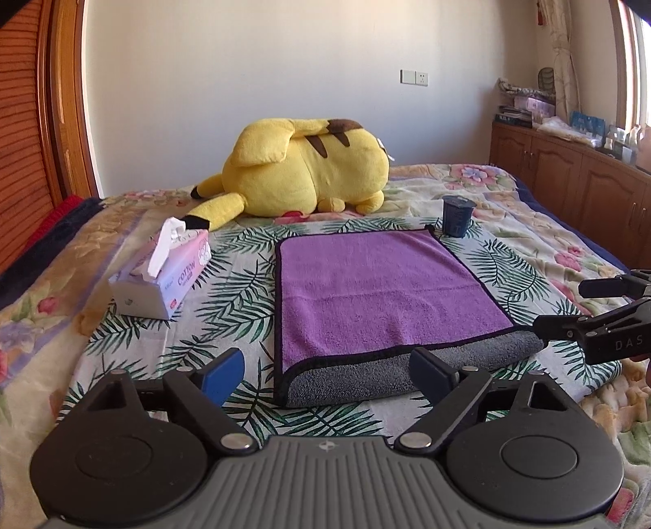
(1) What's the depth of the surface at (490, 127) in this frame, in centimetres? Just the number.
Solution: 154.7
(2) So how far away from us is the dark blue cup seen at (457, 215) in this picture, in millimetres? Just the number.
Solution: 500
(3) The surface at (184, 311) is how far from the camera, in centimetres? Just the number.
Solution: 34.2
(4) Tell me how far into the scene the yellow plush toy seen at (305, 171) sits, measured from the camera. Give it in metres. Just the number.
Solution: 0.612
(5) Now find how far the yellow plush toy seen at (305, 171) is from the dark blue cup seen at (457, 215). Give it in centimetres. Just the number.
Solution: 32.3
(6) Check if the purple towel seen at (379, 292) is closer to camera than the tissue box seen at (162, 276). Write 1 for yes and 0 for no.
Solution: 0
